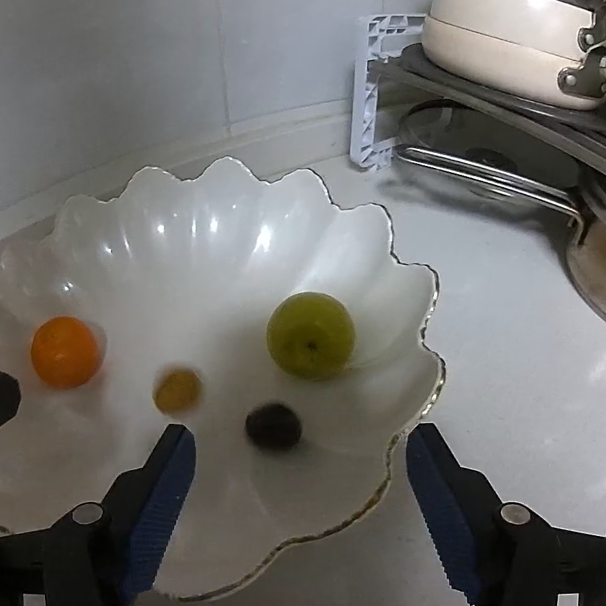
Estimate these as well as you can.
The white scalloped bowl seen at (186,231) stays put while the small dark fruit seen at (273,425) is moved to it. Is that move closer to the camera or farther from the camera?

farther

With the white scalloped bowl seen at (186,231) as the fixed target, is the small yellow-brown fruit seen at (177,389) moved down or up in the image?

up

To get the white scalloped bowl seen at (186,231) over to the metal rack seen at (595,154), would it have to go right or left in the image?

right

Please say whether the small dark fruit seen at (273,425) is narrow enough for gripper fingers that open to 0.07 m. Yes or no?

yes

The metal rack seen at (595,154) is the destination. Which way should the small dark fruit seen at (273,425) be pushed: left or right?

right

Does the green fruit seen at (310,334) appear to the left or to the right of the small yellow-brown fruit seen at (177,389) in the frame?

right

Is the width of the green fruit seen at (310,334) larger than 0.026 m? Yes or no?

yes

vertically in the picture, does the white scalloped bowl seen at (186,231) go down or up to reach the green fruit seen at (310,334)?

down

